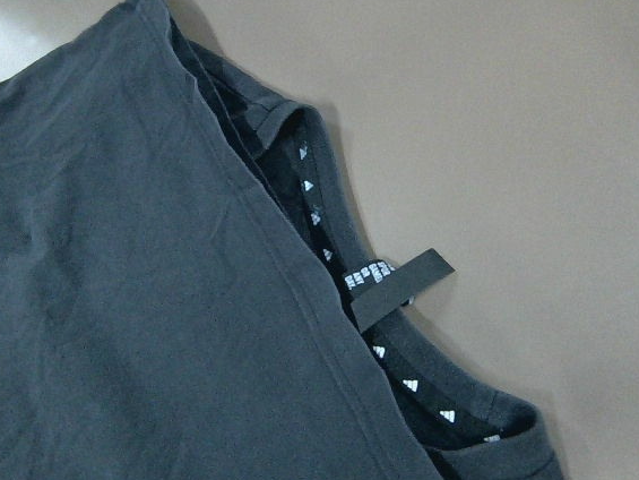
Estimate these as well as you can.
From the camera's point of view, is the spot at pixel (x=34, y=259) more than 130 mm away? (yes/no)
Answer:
yes
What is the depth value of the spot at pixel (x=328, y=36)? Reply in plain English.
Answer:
314 mm from the camera.
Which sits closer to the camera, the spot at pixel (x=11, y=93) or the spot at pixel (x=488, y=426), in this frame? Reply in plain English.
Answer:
Pretty sure it's the spot at pixel (x=488, y=426).
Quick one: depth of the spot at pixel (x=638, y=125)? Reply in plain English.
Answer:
Close to 236 mm.
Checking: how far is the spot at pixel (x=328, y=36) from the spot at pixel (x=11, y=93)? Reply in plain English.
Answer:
That's roughly 224 mm.
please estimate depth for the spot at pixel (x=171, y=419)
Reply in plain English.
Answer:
257 mm.
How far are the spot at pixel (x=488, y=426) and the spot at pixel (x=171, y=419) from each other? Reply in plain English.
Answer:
Around 150 mm.
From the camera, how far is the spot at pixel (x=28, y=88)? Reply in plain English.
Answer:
359 mm, roughly.
